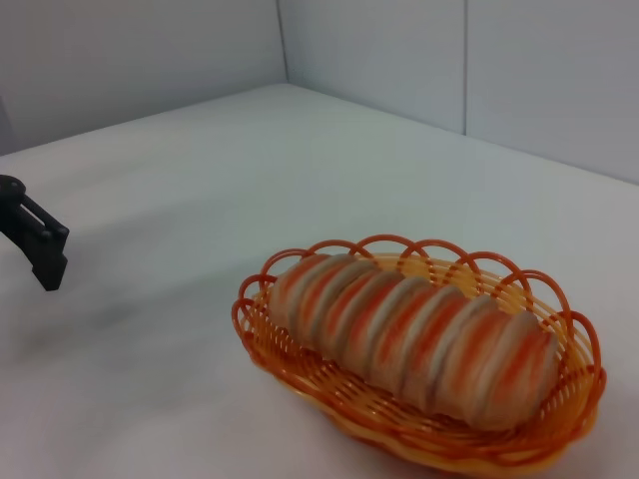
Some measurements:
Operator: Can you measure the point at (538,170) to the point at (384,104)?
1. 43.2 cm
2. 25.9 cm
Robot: 2.
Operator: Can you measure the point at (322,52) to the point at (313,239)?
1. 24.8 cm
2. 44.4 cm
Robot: 2.
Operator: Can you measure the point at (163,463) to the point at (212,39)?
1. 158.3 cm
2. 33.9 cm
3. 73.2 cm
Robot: 3.
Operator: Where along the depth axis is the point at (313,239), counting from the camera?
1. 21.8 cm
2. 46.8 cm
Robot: 2.
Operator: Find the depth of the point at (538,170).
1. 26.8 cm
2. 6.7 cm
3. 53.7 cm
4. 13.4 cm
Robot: 3.
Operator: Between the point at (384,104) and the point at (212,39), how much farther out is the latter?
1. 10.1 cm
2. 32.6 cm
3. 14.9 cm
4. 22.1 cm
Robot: 3.
